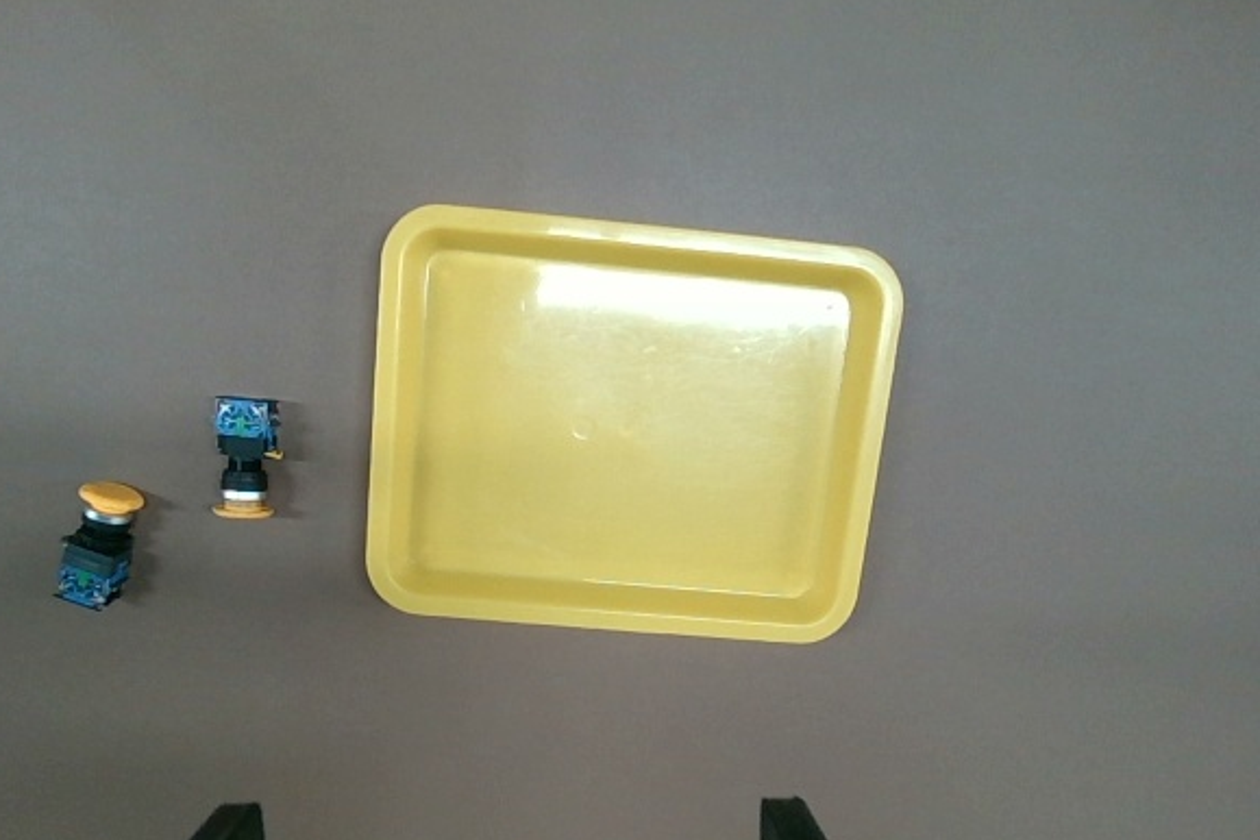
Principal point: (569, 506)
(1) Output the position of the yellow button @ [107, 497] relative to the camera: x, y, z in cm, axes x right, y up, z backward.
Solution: (-30.0, 0.6, -54.5)
